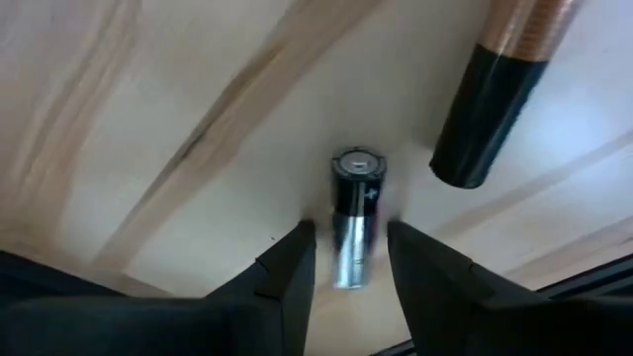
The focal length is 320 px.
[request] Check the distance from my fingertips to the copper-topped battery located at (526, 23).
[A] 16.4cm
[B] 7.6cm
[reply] [B]
